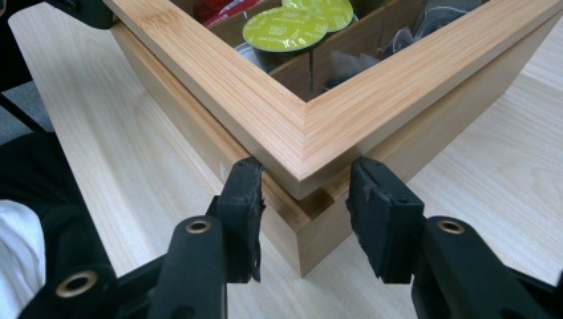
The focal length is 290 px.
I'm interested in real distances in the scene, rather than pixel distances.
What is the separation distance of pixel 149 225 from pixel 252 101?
0.143 meters

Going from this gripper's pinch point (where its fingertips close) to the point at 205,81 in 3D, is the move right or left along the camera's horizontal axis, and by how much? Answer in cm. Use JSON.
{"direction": "left", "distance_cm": 3.8}

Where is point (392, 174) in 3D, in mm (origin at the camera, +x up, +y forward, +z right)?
(-5, 84, 32)

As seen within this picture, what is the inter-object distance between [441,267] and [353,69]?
0.150 meters

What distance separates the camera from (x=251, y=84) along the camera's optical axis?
107 millimetres

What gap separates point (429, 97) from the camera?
104mm

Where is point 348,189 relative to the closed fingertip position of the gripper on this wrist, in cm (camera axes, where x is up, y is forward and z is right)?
(-0.4, -1.4, 1.4)

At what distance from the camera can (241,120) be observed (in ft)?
0.311

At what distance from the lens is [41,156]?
1.092 feet

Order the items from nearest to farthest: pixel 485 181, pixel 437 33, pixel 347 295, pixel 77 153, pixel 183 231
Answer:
pixel 183 231 < pixel 437 33 < pixel 347 295 < pixel 485 181 < pixel 77 153

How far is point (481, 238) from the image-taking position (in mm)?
63

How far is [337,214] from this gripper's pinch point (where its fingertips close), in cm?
2.1

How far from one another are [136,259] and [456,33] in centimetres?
21.9

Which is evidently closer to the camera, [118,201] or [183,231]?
[183,231]

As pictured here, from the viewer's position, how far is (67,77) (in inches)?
11.97

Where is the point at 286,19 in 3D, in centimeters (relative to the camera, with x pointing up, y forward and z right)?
(8.9, 18.2, 0.3)

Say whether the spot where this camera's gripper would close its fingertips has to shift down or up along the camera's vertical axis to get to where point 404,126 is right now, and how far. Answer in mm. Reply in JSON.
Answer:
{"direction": "up", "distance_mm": 20}

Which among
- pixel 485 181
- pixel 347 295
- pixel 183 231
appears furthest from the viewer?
pixel 485 181

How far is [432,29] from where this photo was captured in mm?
195

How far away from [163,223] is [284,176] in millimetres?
141

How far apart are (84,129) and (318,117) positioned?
24.8cm

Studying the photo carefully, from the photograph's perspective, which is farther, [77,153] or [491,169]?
[77,153]

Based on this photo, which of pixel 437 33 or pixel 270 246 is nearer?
pixel 437 33

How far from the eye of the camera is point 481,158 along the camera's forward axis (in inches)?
8.13

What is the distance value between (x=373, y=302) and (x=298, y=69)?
140mm

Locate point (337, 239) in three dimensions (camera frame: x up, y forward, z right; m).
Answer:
(-0.046, 0.166, 0.033)

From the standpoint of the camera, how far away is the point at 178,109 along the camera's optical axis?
17.5 cm
